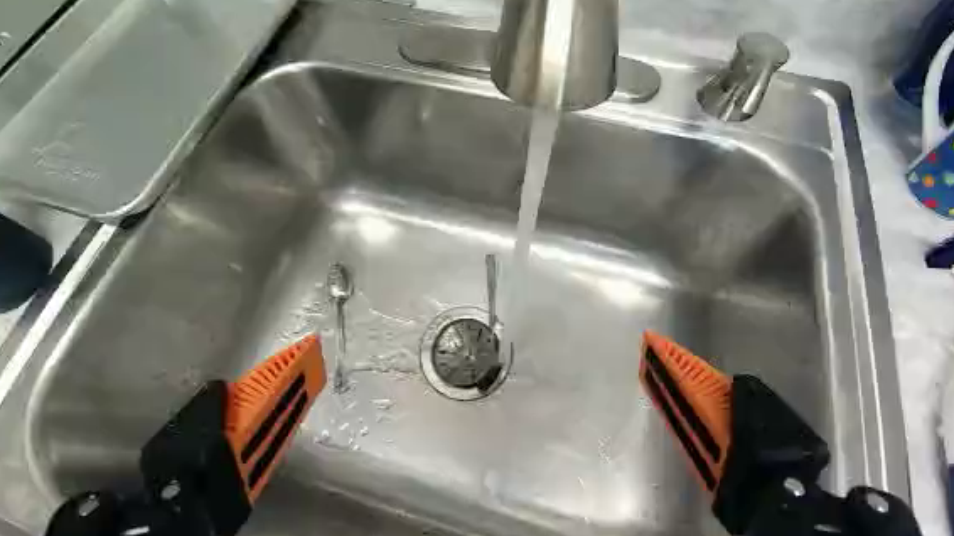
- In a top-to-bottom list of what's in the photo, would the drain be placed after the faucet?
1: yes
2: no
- 1: yes
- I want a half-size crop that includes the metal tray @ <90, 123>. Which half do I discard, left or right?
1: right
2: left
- 1: right
